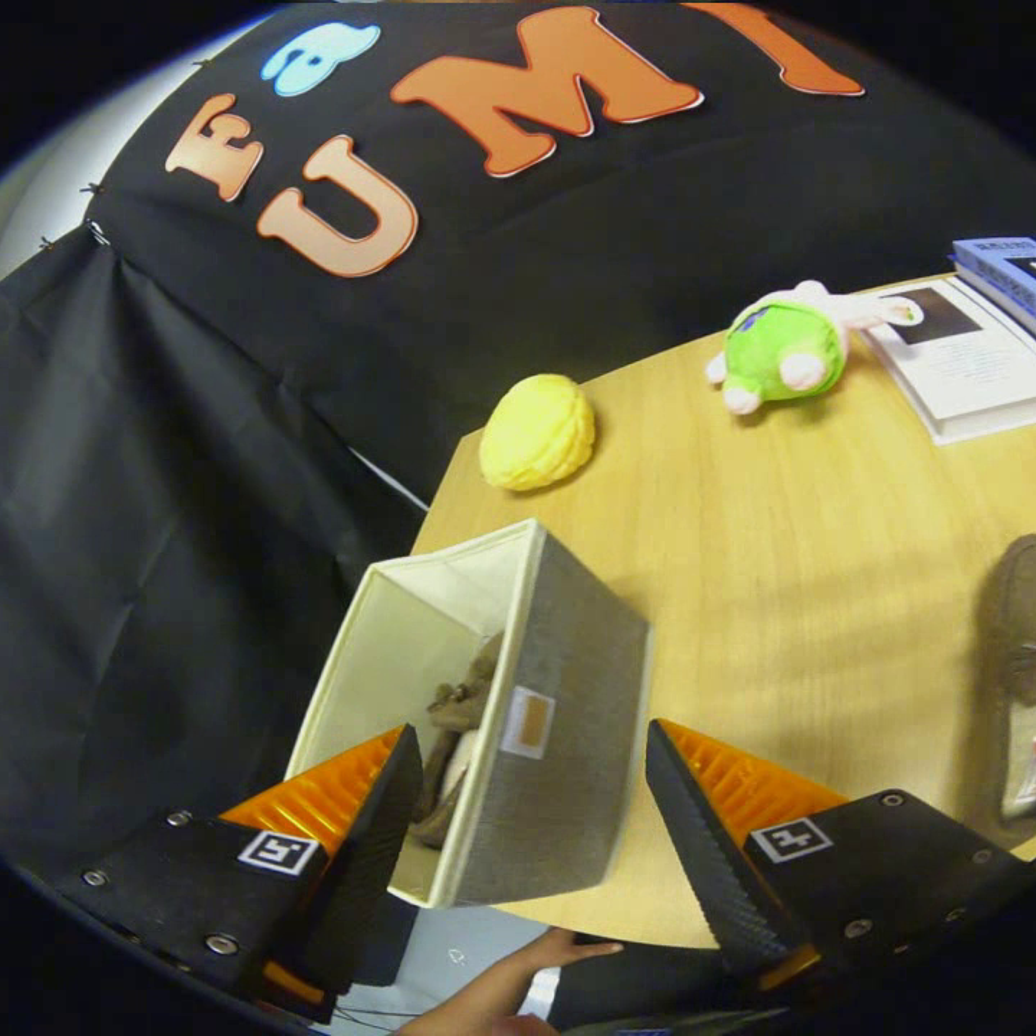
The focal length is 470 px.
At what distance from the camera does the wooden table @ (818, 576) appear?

Roughly 31.6 centimetres.

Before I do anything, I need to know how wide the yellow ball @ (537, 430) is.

15.3 centimetres

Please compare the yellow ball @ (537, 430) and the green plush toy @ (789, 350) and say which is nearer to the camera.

The green plush toy.

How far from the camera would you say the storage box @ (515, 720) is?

I'd say 21.4 centimetres.

